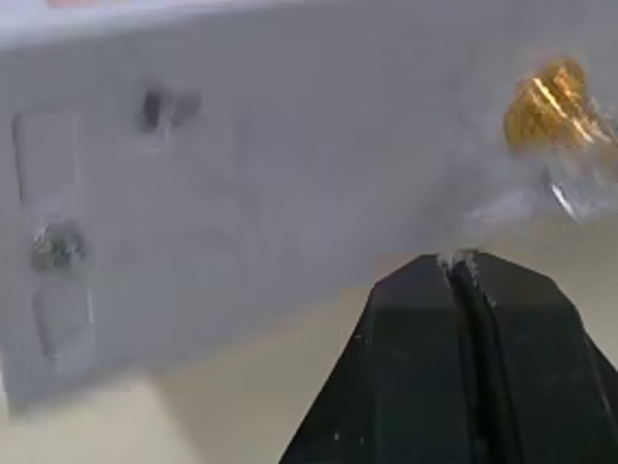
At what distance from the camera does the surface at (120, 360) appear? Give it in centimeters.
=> 10.7cm, roughly.
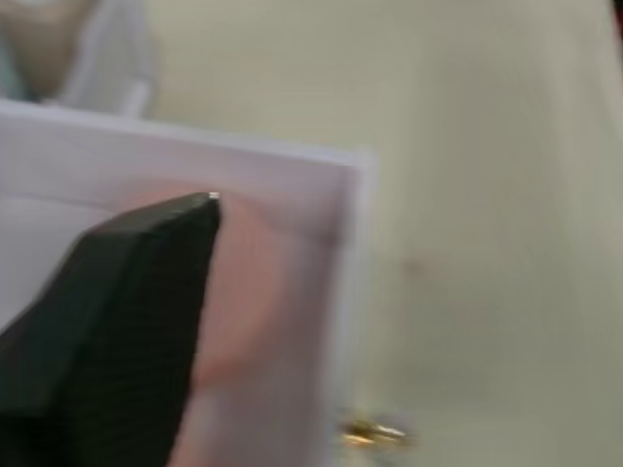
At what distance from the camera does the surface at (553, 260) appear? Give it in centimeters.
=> 29.3cm, roughly.
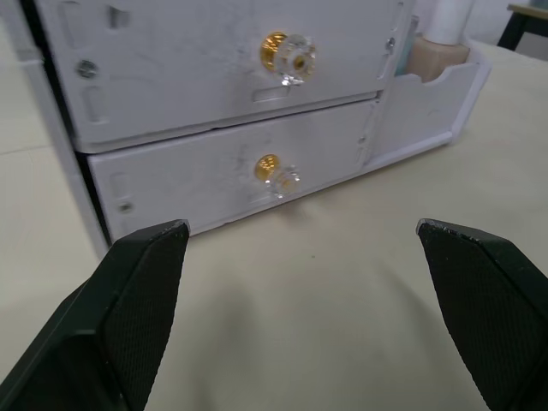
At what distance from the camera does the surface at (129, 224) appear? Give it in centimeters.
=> 13.8cm, roughly.
